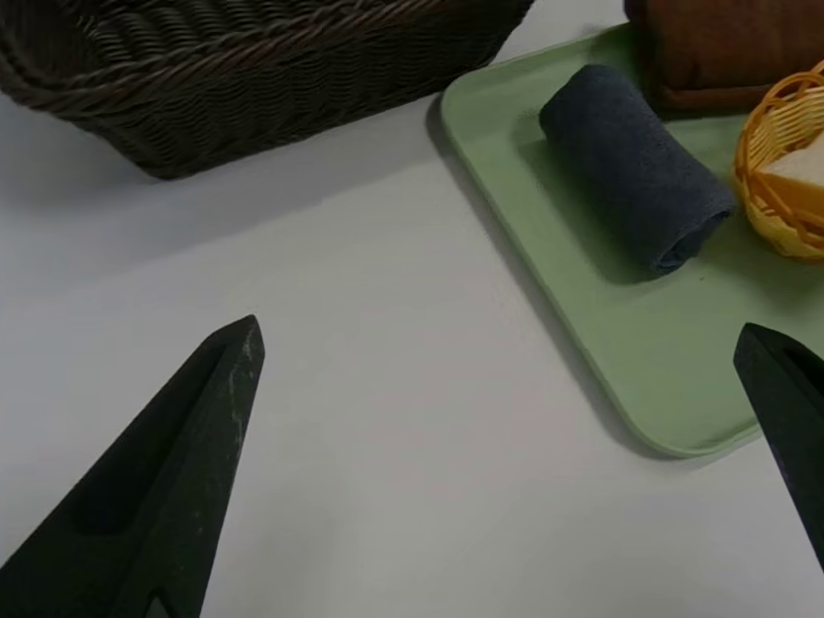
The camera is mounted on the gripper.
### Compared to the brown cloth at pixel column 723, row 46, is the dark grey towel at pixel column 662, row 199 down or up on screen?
Down

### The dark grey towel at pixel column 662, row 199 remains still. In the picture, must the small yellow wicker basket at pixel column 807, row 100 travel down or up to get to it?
Down

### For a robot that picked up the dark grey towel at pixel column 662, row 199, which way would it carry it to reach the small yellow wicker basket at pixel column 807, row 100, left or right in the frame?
Right

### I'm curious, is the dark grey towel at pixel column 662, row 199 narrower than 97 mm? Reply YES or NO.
YES

